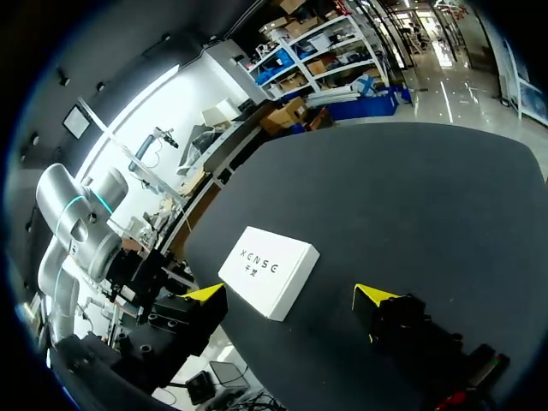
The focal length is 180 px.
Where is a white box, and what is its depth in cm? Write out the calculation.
Position in the image: (267, 267)
Edge pixels: (247, 301), (286, 237)
Size in pixels = √((286 − 247)² + (301 − 237)²) = 75 px
Actual size ≈ 14.5 cm
Distance from the camera = focal length × actual size / size in pixels = 180 × 14.5 / 75 = 34.8 cm
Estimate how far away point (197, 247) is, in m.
0.661
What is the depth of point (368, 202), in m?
0.334
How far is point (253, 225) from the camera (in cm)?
51.7
